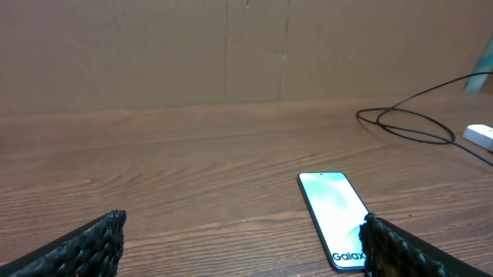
1. How far forward is the phone, measured from the fingertips along where the gripper points? Reply in plain English.
The forward distance from the fingertips along the gripper's pointing direction to the phone is 182 millimetres.
2. Say whether the phone is left of the gripper. Reply YES or NO.
NO
